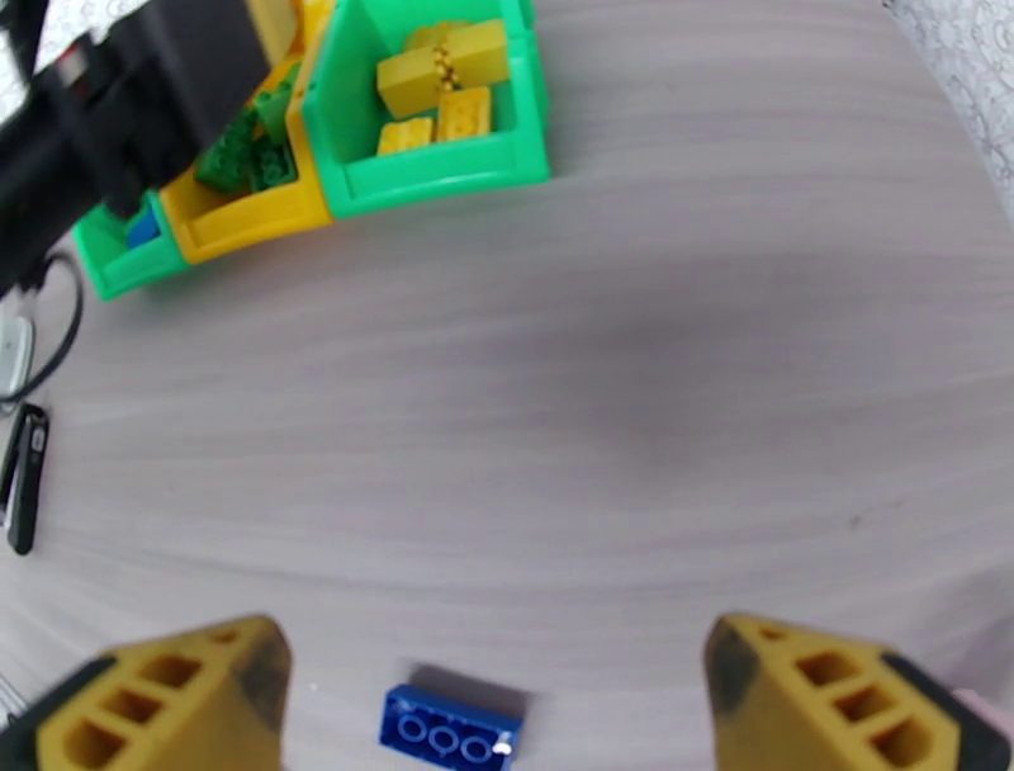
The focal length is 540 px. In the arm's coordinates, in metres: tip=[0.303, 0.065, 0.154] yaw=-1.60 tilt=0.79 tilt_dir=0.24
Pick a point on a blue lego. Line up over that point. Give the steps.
Blue lego: at (451, 734)
Going straight down, the gripper lands at: (594, 584)
Gap right in the picture ≈ -0.061 m
Gap up in the picture ≈ -0.073 m
Picture right, in the arm's axes = (cos(yaw), sin(yaw)) = (cos(-1.60), sin(-1.60)) = (-0.029, -1.000)
Picture up, in the arm's axes = (-sin(yaw), cos(yaw)) = (1.000, -0.029)
Move = gap right × picture right + gap up × picture up = -0.061 × (-0.029, -1.000) + (-0.073) × (1.000, -0.029) = (-0.071, 0.063) m
New position = tip + move = (0.303, 0.065) + (-0.071, 0.063) = (0.232, 0.128) m
Distance to move = √((-0.071)² + 0.063²) = 0.095 m
Already lined up (within 0.02 m)? 0.095 ≥ 0.02, so no
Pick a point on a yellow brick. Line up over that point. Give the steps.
Yellow brick: at (467, 110)
Going straight down, the gripper lands at: (594, 584)
Gap right in the picture ≈ -0.056 m
Gap up in the picture ≈ 0.260 m
Picture right, in the arm's axes = (cos(yaw), sin(yaw)) = (cos(-1.60), sin(-1.60)) = (-0.029, -1.000)
Picture up, in the arm's axes = (-sin(yaw), cos(yaw)) = (1.000, -0.029)
Move = gap right × picture right + gap up × picture up = -0.056 × (-0.029, -1.000) + 0.260 × (1.000, -0.029) = (0.262, 0.048) m
New position = tip + move = (0.303, 0.065) + (0.262, 0.048) = (0.565, 0.113) m
Distance to move = √(0.262² + 0.048²) = 0.266 m
Already lined up (within 0.02 m)? 0.266 ≥ 0.02, so no
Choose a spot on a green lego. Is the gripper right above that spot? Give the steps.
Green lego: at (273, 170)
Going straight down, the gripper lands at: (594, 584)
Gap right in the picture ≈ -0.187 m
Gap up in the picture ≈ 0.245 m
Picture right, in the arm's axes = (cos(yaw), sin(yaw)) = (cos(-1.60), sin(-1.60)) = (-0.029, -1.000)
Picture up, in the arm's axes = (-sin(yaw), cos(yaw)) = (1.000, -0.029)
Move = gap right × picture right + gap up × picture up = -0.187 × (-0.029, -1.000) + 0.245 × (1.000, -0.029) = (0.250, 0.180) m
New position = tip + move = (0.303, 0.065) + (0.250, 0.180) = (0.553, 0.245) m
Distance to move = √(0.250² + 0.180²) = 0.308 m
Lined up (within 0.02 m)? 0.308 ≥ 0.02, so no
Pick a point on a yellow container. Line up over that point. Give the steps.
Yellow container: at (213, 223)
Going straight down, the gripper lands at: (594, 584)
Gap right in the picture ≈ -0.212 m
Gap up in the picture ≈ 0.199 m
Picture right, in the arm's axes = (cos(yaw), sin(yaw)) = (cos(-1.60), sin(-1.60)) = (-0.029, -1.000)
Picture up, in the arm's axes = (-sin(yaw), cos(yaw)) = (1.000, -0.029)
Move = gap right × picture right + gap up × picture up = -0.212 × (-0.029, -1.000) + 0.199 × (1.000, -0.029) = (0.205, 0.206) m
New position = tip + move = (0.303, 0.065) + (0.205, 0.206) = (0.508, 0.271) m
Distance to move = √(0.205² + 0.206²) = 0.291 m
Already lined up (within 0.02 m)? 0.291 ≥ 0.02, so no
